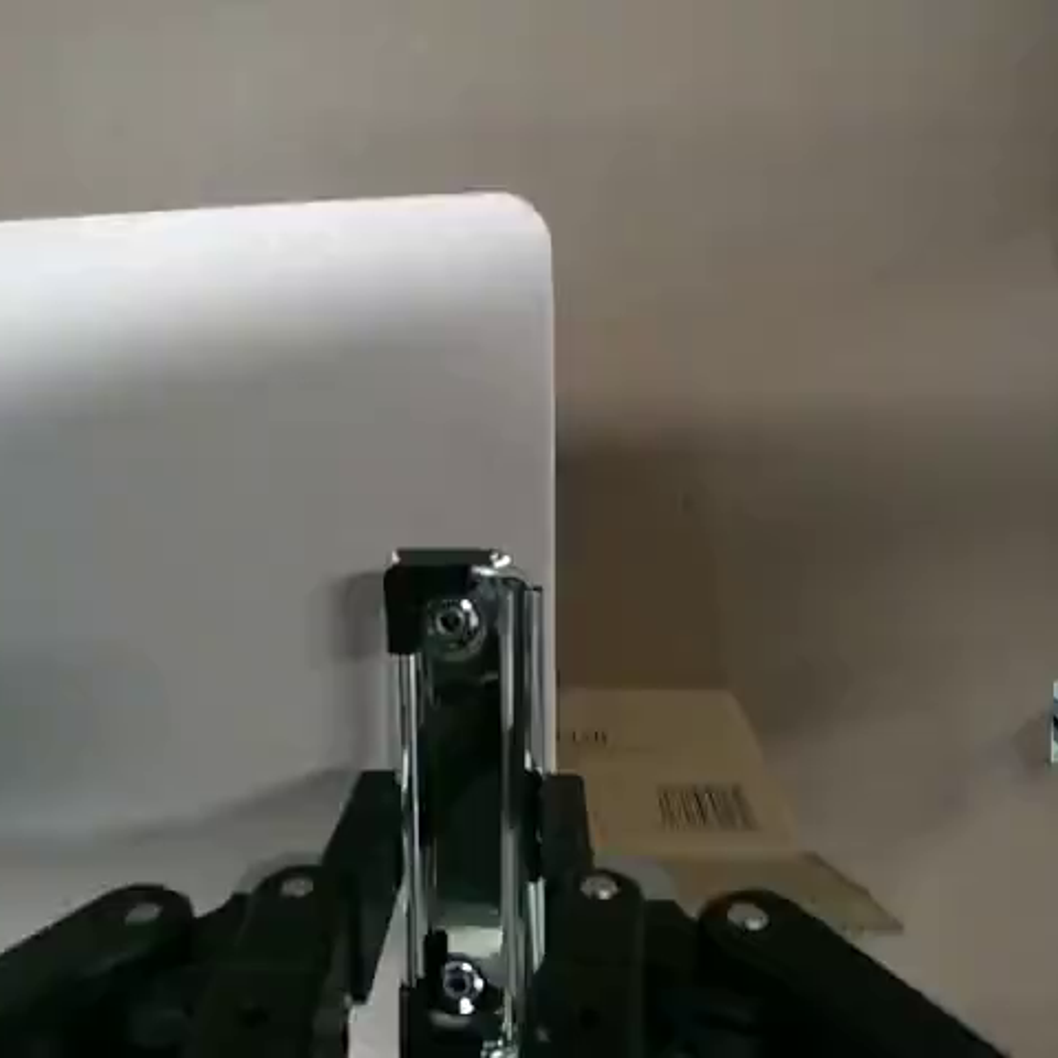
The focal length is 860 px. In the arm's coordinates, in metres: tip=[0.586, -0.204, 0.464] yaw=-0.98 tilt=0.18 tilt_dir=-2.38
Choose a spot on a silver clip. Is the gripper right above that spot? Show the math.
Silver clip: pixel (455, 730)
Going straight down, the gripper lands at: (474, 818)
Offset right in the picture ≈ -0.002 m
Offset up in the picture ≈ 0.022 m
Picture right, in the arm's axes = (cos(yaw), sin(yaw)) = (cos(-0.98), sin(-0.98)) = (0.557, -0.830)
Picture up, in the arm's axes = (-sin(yaw), cos(yaw)) = (0.830, 0.557)
Move = offset right * picture right + offset up * picture up = -0.002 * (0.557, -0.830) + 0.022 * (0.830, 0.557) = (0.017, 0.014) m
Goal = tip + move = (0.586, -0.204) + (0.017, 0.014) = (0.603, -0.190) m
Distance to move = sqrt(0.017^2 + 0.014^2) = 0.022 m
Lined up (within 0.02 m)? 0.022 >= 0.02, so no
